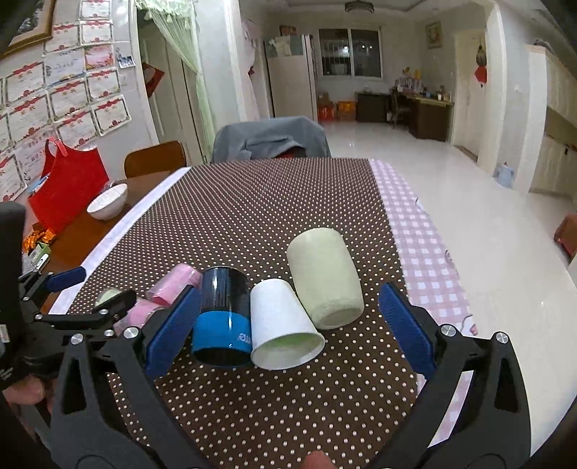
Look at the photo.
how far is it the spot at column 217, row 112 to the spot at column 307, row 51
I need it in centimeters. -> 197.9 centimeters
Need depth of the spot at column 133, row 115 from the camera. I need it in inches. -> 43.2 inches
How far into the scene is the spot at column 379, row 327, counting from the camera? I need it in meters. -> 0.234 meters
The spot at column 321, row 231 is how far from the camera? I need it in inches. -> 10.6 inches
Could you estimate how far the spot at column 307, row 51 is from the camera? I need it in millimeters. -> 2752 millimeters
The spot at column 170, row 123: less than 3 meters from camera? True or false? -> True
